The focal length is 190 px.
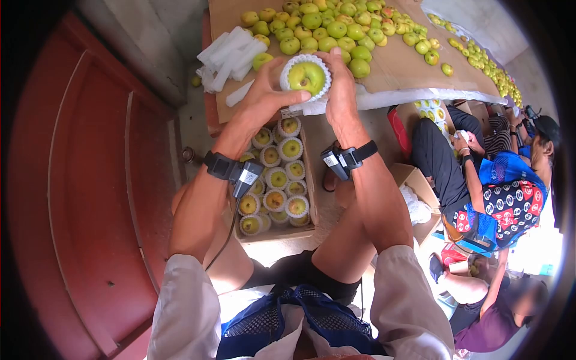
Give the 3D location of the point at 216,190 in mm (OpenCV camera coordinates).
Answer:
(-113, 7, 286)

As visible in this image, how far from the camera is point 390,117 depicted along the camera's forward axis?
0.851 m

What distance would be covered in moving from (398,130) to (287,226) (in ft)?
2.501

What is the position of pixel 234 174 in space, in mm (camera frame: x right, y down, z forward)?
(-84, -19, 293)

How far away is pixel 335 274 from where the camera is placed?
1.378 ft

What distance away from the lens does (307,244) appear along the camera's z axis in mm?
821

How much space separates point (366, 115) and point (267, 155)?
2.051 feet

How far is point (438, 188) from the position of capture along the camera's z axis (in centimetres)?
55.4

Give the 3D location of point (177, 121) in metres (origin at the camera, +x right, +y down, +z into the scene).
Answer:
(-0.582, -0.347, 0.822)

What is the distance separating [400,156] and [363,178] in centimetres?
67.5

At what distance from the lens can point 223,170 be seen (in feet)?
0.891

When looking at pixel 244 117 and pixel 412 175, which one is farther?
pixel 412 175

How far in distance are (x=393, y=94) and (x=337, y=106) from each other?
34.4 centimetres

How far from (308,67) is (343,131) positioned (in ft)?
0.406

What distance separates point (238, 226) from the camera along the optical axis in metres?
0.595

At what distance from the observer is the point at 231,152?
0.275 metres

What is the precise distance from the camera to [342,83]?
0.246m

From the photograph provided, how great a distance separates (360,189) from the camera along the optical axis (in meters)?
0.304

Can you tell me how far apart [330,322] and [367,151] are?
28.6 cm
